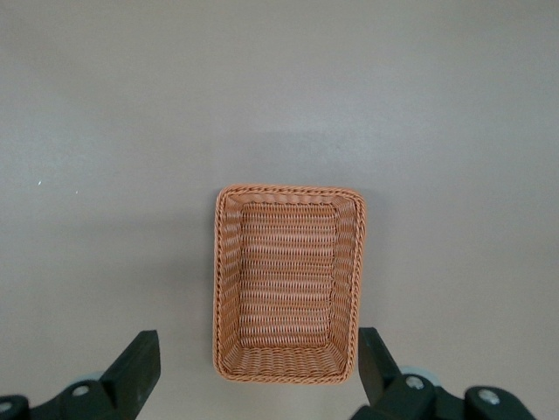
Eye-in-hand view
What left-right shift would put the TCP in line with the wide yellow basket @ (290,242) (cm)? Use a full sentence.
=> Measured sideways from the fingers, the position of the wide yellow basket @ (290,242) is 3.1 centimeters to the right.
how far ahead along the gripper direction is the wide yellow basket @ (290,242)
Use cm. Use a full sentence.
=> Depth-wise, along the approach, the wide yellow basket @ (290,242) lies in front of the fingers by 44.5 centimeters.
